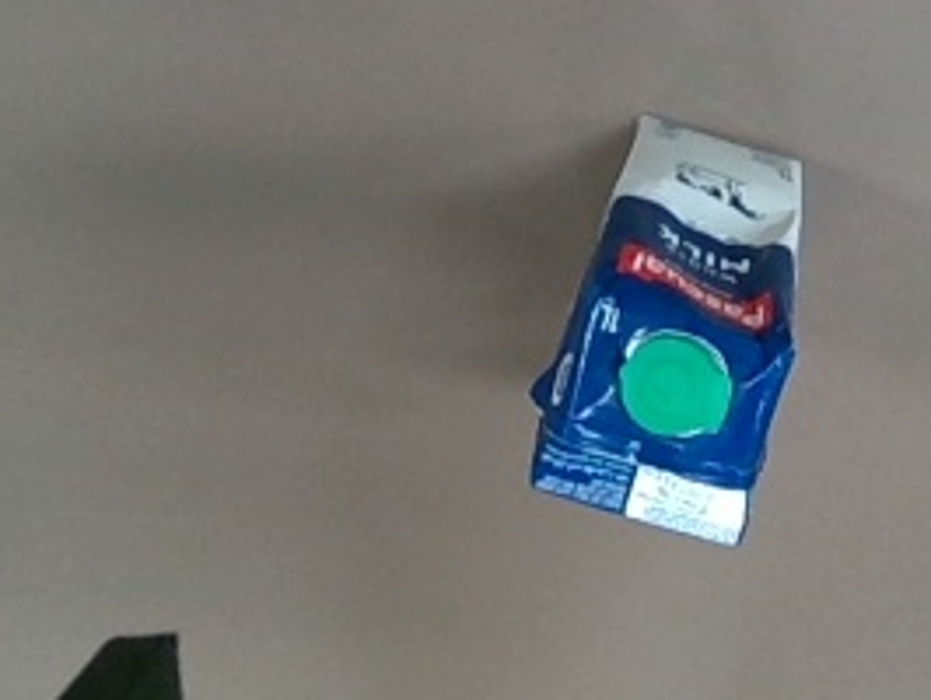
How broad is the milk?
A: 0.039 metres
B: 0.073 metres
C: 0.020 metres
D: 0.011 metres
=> B
